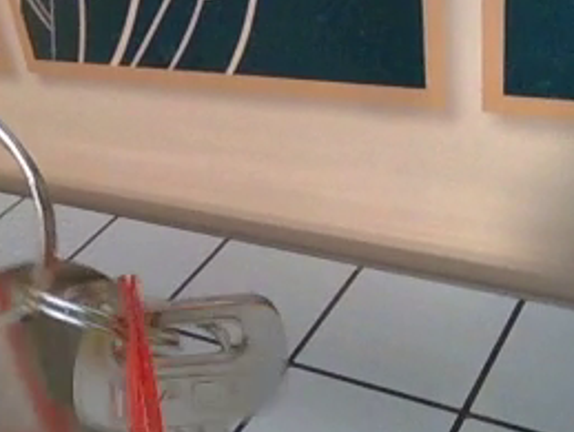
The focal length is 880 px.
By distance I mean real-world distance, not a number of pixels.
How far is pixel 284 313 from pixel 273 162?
0.114 meters

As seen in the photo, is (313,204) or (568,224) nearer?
(568,224)

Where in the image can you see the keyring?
[16,162]

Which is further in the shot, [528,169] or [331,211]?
[331,211]

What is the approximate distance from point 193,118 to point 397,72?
15.8 centimetres

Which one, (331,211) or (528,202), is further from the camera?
(331,211)

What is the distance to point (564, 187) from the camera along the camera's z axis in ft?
1.689

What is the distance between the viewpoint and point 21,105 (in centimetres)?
69.3

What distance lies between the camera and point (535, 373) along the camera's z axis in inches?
18.81

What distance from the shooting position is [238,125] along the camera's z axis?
60.0cm

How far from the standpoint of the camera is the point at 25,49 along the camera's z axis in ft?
2.159

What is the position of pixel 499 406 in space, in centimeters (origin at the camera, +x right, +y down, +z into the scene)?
(10.6, 9.6, 46.0)

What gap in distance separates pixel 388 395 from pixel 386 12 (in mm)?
211

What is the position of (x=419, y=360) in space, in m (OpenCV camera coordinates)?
(0.071, 0.079, 0.496)

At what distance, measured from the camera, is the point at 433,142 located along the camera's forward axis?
0.538 metres

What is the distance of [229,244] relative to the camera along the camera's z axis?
0.613 meters

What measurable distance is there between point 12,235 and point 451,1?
1.201 feet

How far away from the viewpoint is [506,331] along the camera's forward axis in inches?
19.99

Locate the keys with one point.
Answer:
(140, 406)
